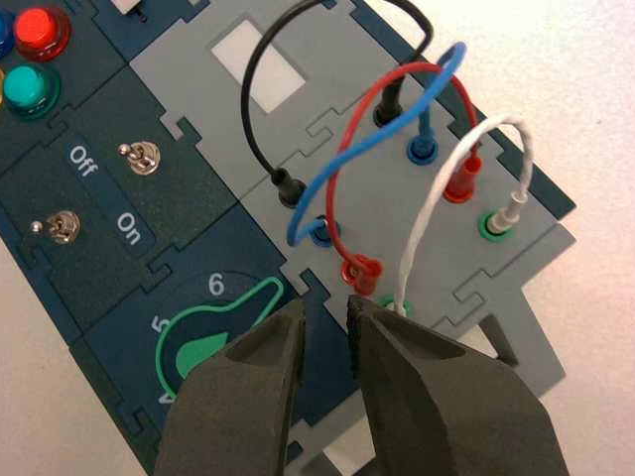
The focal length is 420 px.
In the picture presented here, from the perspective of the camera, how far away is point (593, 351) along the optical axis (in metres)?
0.234

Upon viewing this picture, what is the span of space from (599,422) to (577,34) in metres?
0.225

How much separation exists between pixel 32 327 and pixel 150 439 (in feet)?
0.529

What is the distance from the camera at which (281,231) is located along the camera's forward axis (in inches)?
7.13

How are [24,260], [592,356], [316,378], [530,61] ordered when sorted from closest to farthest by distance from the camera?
[316,378], [24,260], [592,356], [530,61]

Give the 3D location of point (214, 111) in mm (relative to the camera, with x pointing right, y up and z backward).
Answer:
(-48, 59, -194)

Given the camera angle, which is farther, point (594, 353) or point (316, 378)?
point (594, 353)

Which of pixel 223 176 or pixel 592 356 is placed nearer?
pixel 223 176

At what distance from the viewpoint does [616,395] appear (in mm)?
230

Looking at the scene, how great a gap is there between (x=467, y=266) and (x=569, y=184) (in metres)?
0.123

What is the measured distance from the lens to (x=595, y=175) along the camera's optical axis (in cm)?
24.7

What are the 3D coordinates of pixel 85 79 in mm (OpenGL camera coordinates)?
(-115, 79, -205)

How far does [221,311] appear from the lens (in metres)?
0.161

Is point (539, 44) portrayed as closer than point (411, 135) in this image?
No

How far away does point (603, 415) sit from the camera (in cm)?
22.9

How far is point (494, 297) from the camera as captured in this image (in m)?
0.167

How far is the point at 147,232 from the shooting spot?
18.9 cm

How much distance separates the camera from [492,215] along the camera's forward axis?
0.550ft

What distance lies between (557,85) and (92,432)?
14.11 inches

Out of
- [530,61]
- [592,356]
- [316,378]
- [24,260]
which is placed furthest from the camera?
[530,61]

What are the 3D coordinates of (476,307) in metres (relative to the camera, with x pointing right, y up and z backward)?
(0.062, -0.027, -0.167)

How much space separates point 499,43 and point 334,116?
148 mm

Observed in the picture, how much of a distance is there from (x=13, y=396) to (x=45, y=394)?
0.024 metres
